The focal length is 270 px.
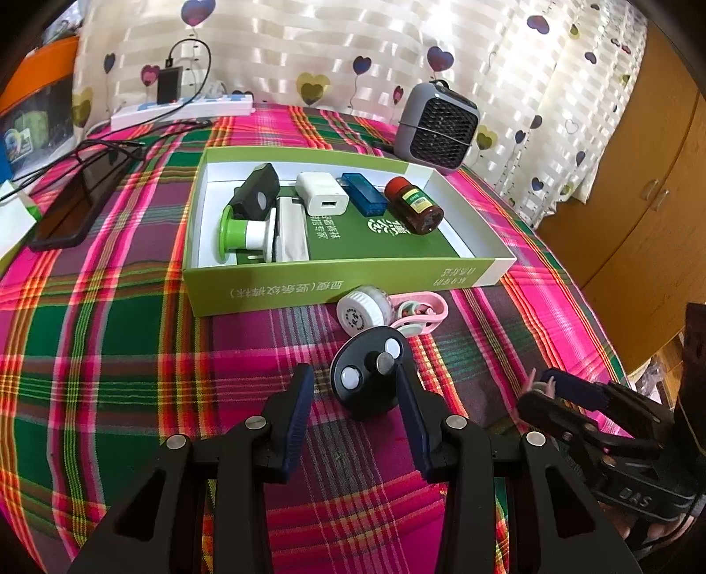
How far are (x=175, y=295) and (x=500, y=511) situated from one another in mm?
220

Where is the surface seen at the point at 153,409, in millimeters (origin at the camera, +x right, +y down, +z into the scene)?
(-90, 50, 91)

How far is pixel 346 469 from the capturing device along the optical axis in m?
0.104

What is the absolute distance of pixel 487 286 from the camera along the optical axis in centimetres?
22.1

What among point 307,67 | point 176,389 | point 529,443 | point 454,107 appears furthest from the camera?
point 307,67

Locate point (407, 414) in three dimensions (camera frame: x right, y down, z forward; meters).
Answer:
(0.020, 0.042, 0.092)

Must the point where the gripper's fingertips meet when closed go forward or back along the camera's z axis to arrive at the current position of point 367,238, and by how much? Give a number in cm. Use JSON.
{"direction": "forward", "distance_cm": 7.5}

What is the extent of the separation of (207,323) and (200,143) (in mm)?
250

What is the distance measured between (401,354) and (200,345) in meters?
0.100

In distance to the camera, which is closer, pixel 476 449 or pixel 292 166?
pixel 476 449

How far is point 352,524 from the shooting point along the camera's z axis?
0.287 feet

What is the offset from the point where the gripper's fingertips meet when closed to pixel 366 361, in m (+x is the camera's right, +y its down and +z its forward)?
(0.007, -0.007, -0.012)

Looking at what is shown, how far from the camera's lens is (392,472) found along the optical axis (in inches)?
4.24

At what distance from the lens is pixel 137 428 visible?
83mm

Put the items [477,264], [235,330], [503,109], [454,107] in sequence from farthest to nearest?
[503,109], [454,107], [477,264], [235,330]

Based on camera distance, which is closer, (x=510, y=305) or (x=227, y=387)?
(x=227, y=387)

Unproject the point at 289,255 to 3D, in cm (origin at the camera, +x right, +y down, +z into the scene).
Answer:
(-3.8, -2.7, 15.8)

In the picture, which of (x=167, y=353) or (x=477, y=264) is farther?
(x=477, y=264)

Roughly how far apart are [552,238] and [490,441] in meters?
1.098

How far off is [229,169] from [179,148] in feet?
0.374

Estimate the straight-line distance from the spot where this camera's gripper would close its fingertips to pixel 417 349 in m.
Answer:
0.048

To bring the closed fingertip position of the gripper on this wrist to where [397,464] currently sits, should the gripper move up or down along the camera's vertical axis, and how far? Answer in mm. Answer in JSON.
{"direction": "down", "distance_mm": 43}

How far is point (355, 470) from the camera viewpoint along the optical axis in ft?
0.343

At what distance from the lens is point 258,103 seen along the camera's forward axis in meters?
0.409

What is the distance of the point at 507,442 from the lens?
2.65 inches

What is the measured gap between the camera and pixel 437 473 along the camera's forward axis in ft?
0.210

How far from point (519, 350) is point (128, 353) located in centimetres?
26.0
